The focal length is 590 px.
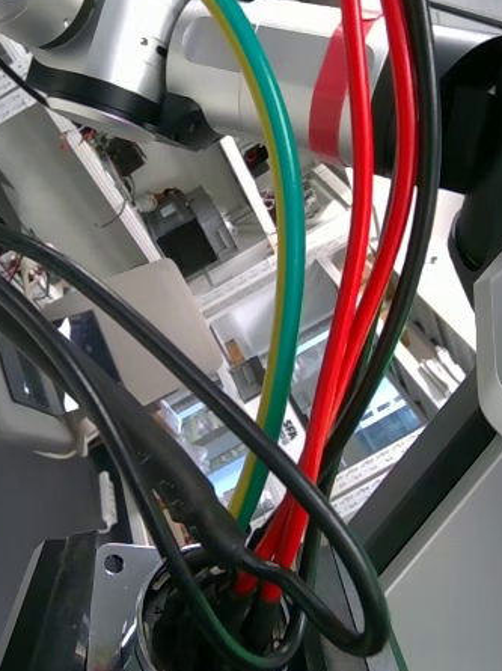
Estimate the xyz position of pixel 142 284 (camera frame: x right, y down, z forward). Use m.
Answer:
(-0.367, -0.175, 1.976)

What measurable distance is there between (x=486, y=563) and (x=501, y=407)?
0.139 ft

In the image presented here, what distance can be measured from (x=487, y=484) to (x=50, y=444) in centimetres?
155.0

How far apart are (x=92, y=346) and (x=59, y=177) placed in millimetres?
1169

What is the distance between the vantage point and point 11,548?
192.9 centimetres

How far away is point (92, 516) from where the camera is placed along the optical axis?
8.716 feet

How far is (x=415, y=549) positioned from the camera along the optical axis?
183mm

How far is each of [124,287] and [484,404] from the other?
6.169ft

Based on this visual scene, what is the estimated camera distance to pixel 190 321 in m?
1.860

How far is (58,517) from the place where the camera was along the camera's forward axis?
2.333 metres

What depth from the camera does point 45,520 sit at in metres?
2.228

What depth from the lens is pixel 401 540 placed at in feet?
0.621

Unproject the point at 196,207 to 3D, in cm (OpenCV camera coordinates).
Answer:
(-27.3, -64.5, 292.1)

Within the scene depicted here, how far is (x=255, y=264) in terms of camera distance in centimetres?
314.9

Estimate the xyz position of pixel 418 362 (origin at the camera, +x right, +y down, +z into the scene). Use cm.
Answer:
(98.0, 15.4, 356.8)

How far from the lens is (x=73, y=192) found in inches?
107.50

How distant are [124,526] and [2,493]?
968 mm
